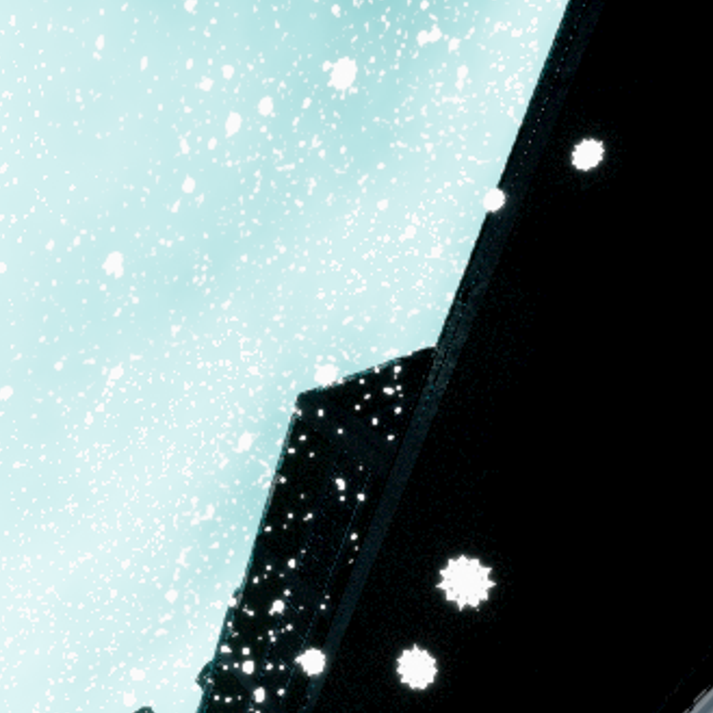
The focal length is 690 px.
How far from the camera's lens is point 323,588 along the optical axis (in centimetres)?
3010

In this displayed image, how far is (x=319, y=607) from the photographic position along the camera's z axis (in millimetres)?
30017

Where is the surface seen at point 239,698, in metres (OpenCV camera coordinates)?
(-6.09, 17.50, 33.80)

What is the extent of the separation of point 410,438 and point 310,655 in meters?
2.80

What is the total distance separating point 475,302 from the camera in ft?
18.7

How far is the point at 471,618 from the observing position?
646 centimetres

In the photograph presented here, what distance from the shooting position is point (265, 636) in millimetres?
32985

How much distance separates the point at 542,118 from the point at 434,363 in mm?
2050

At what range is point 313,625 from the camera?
101 feet

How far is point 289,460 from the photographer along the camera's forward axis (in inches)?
1166

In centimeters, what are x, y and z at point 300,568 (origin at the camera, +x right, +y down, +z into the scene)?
(-272, 964, 3064)

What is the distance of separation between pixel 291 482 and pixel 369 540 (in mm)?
23245

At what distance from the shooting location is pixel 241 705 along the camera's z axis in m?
35.4

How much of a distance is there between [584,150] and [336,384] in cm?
2592

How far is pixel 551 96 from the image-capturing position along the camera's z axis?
5043 mm

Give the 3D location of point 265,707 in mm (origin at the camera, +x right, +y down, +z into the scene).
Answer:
(-4755, 17834, 33787)
